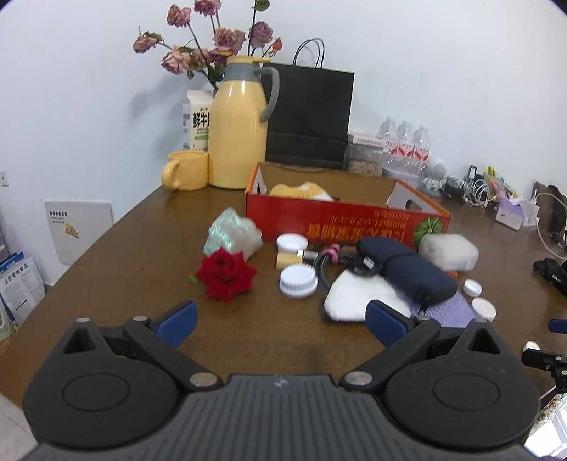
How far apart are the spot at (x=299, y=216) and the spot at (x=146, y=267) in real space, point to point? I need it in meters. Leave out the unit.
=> 0.211
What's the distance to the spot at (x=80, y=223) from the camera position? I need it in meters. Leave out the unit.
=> 0.885
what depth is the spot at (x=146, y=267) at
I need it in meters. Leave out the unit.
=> 0.294
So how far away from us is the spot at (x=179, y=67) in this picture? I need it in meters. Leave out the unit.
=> 0.493
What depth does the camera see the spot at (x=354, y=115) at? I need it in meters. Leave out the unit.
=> 0.757
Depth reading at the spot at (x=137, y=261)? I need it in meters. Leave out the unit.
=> 0.304
